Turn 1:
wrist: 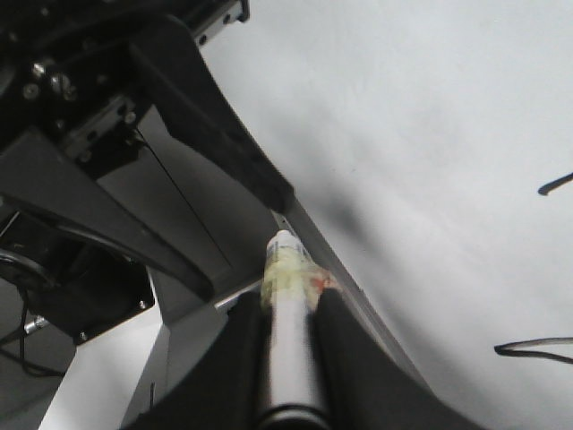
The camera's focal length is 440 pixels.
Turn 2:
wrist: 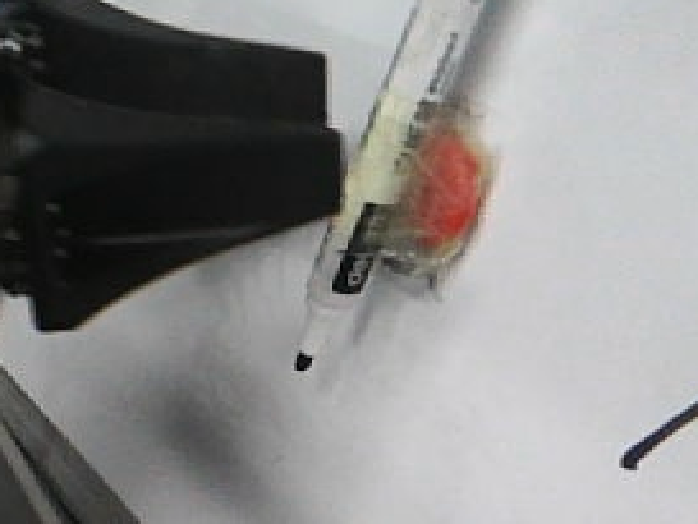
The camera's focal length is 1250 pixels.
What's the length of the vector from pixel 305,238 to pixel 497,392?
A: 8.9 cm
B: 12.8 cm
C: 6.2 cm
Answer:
A: 8.9 cm
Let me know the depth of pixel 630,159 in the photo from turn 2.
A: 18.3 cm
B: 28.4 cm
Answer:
B: 28.4 cm
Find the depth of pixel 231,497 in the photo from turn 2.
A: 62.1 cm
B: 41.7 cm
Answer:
B: 41.7 cm
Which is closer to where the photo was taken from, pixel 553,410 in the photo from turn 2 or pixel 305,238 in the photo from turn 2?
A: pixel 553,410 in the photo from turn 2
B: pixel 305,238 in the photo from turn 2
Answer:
A: pixel 553,410 in the photo from turn 2
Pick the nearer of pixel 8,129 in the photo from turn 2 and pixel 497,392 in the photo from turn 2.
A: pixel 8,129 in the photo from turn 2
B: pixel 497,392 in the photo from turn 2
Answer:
A: pixel 8,129 in the photo from turn 2
